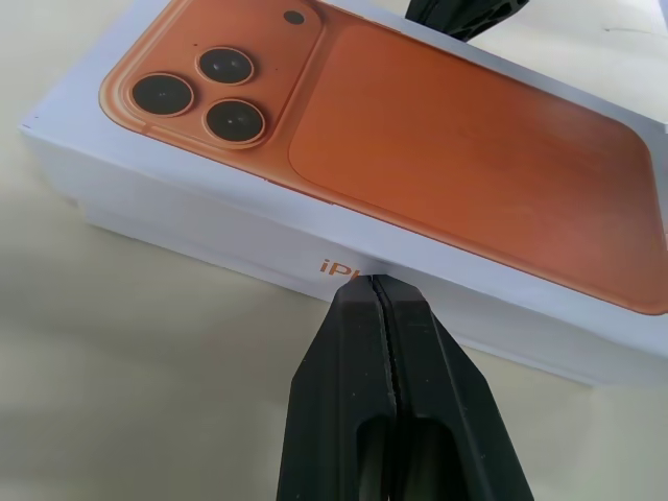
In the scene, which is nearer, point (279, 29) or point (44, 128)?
point (44, 128)

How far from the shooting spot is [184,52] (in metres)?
0.103

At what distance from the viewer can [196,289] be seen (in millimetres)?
115

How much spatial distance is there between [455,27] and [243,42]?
0.091 m

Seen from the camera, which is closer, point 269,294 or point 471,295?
point 471,295

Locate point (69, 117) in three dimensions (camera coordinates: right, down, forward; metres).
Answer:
(-0.057, -0.029, 0.087)

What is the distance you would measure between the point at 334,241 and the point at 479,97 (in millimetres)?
70

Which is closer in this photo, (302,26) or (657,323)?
(657,323)

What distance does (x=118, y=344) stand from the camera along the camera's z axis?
105 millimetres

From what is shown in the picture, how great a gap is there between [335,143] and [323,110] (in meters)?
0.011

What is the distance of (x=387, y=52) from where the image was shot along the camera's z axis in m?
0.120

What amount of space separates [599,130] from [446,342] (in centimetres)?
10.4

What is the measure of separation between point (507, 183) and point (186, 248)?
0.087 metres

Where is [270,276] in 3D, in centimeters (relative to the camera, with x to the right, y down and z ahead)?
(-1.8, 0.7, 11.5)

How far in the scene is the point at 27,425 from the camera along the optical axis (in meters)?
0.095

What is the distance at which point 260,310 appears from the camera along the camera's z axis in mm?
116

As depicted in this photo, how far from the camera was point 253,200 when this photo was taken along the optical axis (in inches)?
3.44

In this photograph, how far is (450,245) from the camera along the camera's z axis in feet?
0.303

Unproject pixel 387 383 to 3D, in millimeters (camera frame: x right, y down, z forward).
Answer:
(8, 19, 60)

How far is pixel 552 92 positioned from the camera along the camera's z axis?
0.133 meters
